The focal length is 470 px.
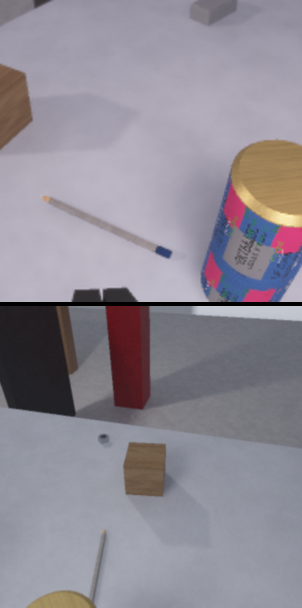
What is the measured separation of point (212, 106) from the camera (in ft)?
1.625

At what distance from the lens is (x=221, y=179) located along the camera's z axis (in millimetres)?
421

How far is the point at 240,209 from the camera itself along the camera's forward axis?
25.5cm

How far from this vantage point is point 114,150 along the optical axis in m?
0.440

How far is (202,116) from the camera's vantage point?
483 millimetres

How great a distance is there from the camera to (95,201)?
394mm

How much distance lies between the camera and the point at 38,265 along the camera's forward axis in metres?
0.345

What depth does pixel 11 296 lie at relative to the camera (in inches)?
12.73
